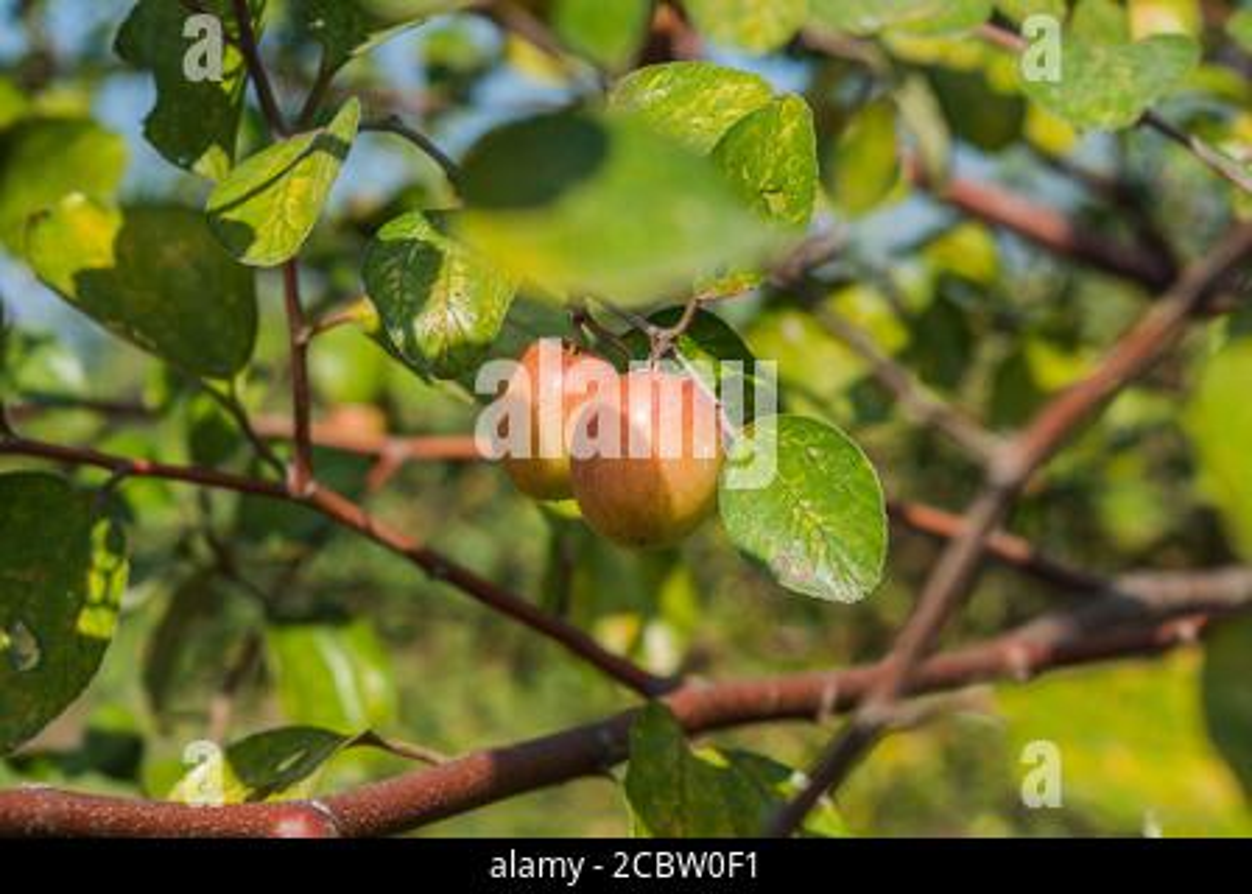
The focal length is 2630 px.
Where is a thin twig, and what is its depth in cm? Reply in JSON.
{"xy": [300, 381], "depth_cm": 58.7}
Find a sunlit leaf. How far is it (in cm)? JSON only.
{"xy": [149, 280], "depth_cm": 64.4}
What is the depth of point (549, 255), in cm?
36.8
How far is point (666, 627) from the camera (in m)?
0.914
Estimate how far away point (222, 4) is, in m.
0.551
